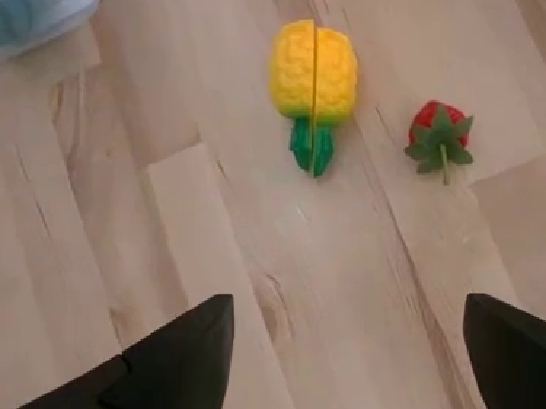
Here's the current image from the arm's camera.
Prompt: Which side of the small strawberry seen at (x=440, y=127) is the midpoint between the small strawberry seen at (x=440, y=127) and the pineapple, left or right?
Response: Left

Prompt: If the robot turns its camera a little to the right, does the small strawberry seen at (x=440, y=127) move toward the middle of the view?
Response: Yes

